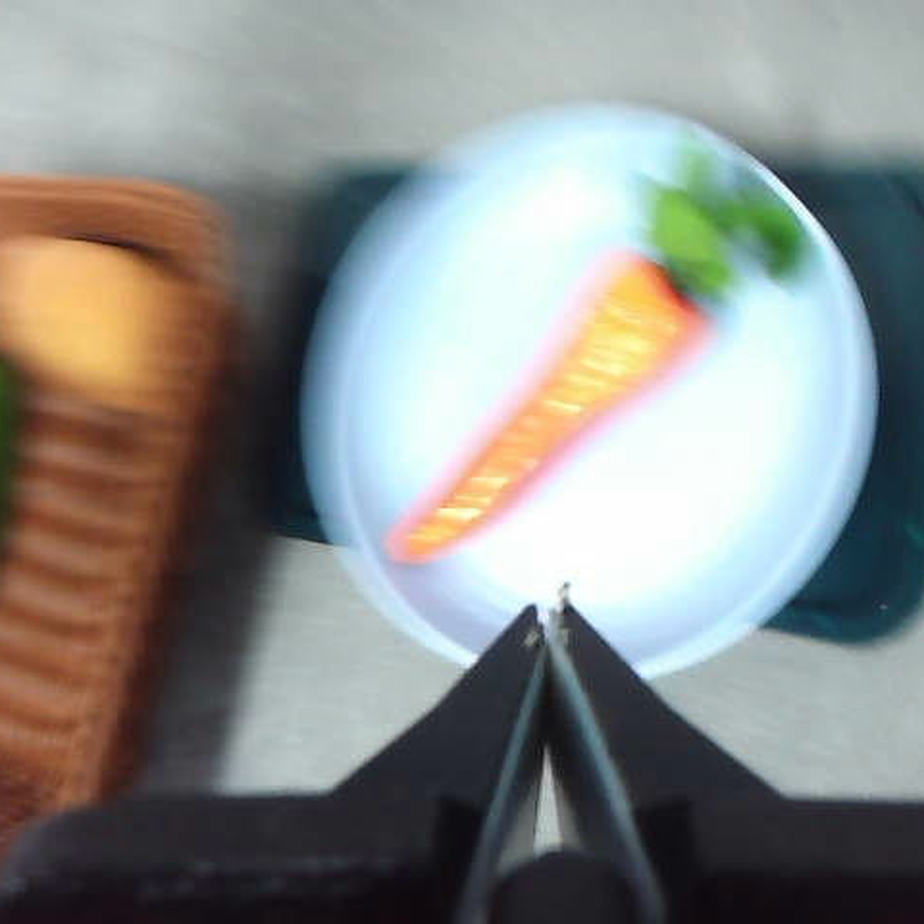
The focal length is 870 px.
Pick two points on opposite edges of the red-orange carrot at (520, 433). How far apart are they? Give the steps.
Actual span: about 13.8 cm
Edge pixels: (395, 559), (670, 284)
Span in the image = sqrt((670 - 395)^2 + (559 - 284)^2) = 389 px
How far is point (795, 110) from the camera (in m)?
0.315
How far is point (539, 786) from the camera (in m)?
0.116
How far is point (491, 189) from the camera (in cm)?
32.5
